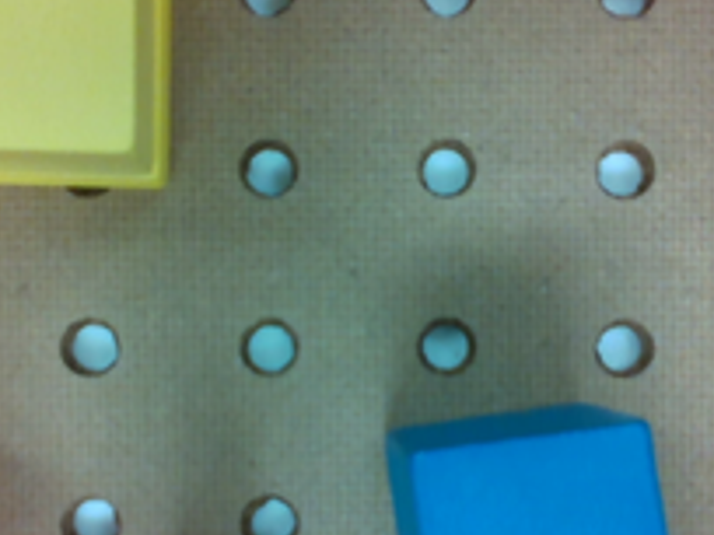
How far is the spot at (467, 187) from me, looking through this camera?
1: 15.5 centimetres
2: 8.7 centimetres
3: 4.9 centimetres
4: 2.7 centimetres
1
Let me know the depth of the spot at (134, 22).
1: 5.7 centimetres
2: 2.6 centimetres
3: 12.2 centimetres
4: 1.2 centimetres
3
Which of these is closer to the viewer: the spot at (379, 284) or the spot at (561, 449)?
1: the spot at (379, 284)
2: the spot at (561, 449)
2
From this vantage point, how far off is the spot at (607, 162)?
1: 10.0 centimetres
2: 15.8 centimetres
2
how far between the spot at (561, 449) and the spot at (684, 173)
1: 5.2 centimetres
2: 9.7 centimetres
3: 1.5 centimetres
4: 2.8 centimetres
1
